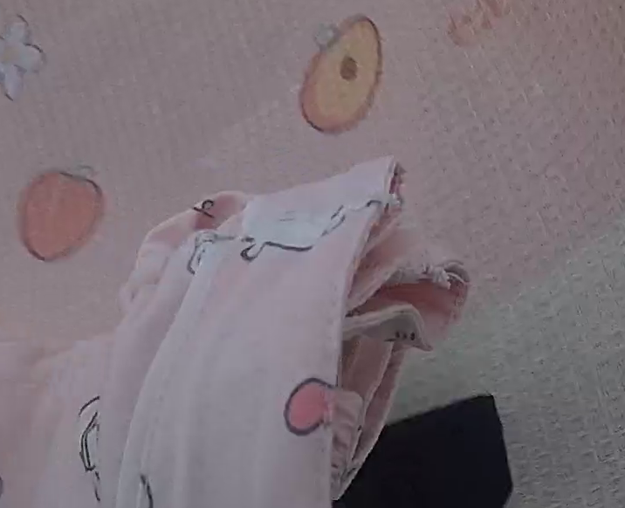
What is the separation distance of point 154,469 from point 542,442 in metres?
0.155

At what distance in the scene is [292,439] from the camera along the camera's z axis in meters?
0.076

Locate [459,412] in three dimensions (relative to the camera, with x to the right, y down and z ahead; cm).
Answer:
(5.5, 5.5, 18.6)

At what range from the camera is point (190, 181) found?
314mm

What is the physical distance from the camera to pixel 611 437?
0.574 ft

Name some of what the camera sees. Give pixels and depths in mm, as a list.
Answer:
- dark navy garment (436, 474): 173 mm

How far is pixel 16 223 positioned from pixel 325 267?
12.14 inches

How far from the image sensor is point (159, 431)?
3.33 inches

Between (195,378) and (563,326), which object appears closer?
(195,378)

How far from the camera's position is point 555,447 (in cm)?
17.8

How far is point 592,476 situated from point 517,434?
0.112 ft

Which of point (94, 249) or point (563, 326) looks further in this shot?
point (94, 249)

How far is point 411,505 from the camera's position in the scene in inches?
6.55

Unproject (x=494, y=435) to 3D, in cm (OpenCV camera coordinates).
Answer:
(6.9, 6.3, 18.2)

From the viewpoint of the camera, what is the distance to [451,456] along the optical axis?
0.177m

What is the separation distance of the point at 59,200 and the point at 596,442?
0.328m

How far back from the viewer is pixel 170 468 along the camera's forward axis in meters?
0.080
